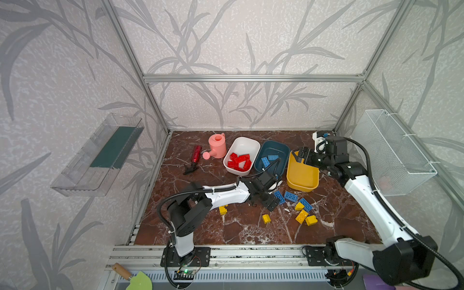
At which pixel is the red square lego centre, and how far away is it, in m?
(233, 156), 1.039 m
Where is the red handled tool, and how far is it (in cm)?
(196, 151), 106.1 cm
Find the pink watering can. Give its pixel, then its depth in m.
(217, 142), 1.013 m
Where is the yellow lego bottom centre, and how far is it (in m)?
(266, 219), 0.829 m
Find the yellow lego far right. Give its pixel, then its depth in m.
(312, 220), 0.830 m
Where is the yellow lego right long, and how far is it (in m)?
(300, 217), 0.849 m
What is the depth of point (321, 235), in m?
0.808
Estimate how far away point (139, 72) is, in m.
0.916
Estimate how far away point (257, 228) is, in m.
0.828
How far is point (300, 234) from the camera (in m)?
0.813
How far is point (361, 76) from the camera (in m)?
0.950
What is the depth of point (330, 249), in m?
0.658
